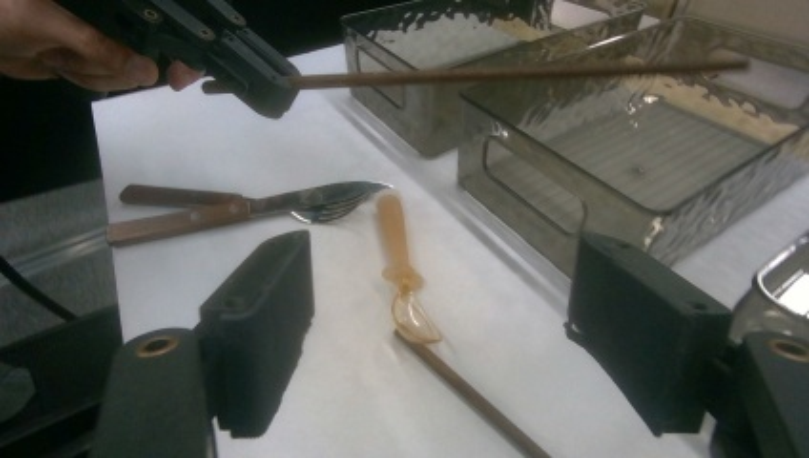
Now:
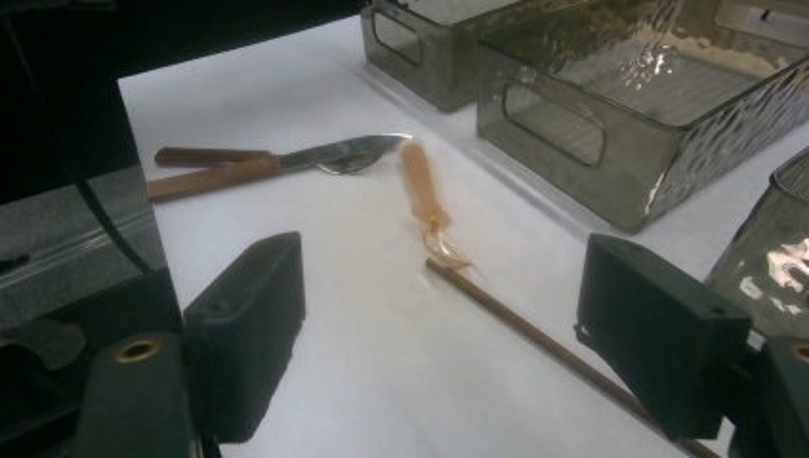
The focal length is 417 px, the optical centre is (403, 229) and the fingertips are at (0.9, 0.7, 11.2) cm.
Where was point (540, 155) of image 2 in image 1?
[520, 213]
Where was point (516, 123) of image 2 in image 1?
[496, 180]
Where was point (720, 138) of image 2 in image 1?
[703, 215]
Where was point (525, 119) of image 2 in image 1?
[506, 172]
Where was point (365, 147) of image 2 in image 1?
[341, 195]
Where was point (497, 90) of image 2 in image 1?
[477, 143]
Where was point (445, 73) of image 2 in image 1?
[427, 117]
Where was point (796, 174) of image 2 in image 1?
[778, 276]
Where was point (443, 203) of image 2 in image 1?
[417, 263]
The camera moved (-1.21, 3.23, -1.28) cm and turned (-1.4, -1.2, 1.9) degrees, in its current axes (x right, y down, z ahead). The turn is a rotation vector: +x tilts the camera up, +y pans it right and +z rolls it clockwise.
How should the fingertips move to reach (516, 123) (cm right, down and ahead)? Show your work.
In image 1: (496, 180)
Lens distortion: small
With the camera's turn undone = (496, 180) rotated by (1.4, 1.2, -1.9) degrees = (504, 166)
Disparity in y = 166 - 123 = 43 px
Pixels from centre = 166 - 229 = -63 px
Depth = (focal length · move down - pixels from centre · move ahead) / disparity = (417 · 3.23 - (-63) · (-1.28)) / 43 = (1346.91 - 80.64) / 43 = 1266.27 / 43 = 29.4 cm
Right of the camera = (x - centre x) · depth / focal length = (516 - 403) · 29.4 / 417 = 8.0 cm
Down from the camera = (y - centre y) · depth / focal length = (123 - 229) · 29.4 / 417 = -7.5 cm
From the fingertips = (right, down, depth) - fingertips = (8.0, -7.5, 29.4) - (0.9, 0.7, 11.2) = (7.1, -8.2, 18.2) cm
Is that point where the fingertips would close? no
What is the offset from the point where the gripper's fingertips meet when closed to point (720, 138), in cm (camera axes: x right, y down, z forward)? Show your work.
In image 1: (703, 215)
Lens distortion: small
With the camera's turn undone = (703, 215) rotated by (1.4, 1.2, -1.9) degrees = (716, 194)
Disparity in y = 194 - 138 = 56 px
Pixels from centre = 194 - 229 = -35 px
Depth = (focal length · move down - pixels from centre · move ahead) / disparity = (417 · 3.23 - (-35) · (-1.28)) / 56 = (1346.91 - 44.8) / 56 = 1302.11 / 56 = 23.3 cm
Right of the camera ≈ 17.9 cm
Down from the camera ≈ -5.2 cm
From the fingertips = (right, down, depth) - fingertips = (17.9, -5.2, 23.3) - (0.9, 0.7, 11.2) = (17.0, -5.9, 12.1) cm
Is that point where the fingertips would close? no
